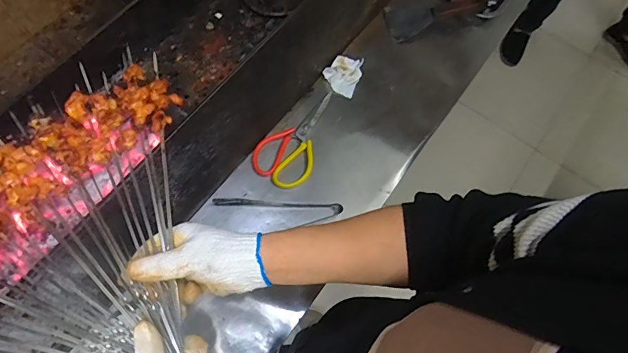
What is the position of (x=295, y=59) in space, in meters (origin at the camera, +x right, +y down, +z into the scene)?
(-0.033, -0.197, 0.698)

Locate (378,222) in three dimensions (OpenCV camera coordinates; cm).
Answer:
(6.6, 4.9, 43.6)

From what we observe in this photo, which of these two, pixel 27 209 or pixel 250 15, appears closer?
pixel 27 209

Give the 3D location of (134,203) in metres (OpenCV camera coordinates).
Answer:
(-0.205, 0.031, 0.444)

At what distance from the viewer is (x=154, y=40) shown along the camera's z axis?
63.5 cm

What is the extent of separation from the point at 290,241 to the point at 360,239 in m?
0.074

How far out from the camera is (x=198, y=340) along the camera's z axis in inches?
15.51

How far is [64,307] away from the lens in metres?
0.396

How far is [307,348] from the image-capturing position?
0.424m

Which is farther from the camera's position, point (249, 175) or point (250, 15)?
point (249, 175)

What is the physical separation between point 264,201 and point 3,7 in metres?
0.612

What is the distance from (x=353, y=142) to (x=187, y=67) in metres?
0.347

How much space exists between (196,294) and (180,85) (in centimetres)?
35.0

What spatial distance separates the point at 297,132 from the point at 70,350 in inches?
20.95

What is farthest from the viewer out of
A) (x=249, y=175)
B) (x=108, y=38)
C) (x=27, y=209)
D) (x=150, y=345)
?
(x=249, y=175)

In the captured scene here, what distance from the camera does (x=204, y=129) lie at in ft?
1.831

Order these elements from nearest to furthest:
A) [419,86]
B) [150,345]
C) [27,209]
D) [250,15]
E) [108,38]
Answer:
[150,345], [27,209], [108,38], [250,15], [419,86]

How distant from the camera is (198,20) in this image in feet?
2.213

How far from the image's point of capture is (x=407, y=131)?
83.5cm

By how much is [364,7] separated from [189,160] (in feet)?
1.691

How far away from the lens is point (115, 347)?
1.276ft

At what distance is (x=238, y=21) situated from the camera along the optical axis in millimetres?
678

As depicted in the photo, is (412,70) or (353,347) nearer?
(353,347)
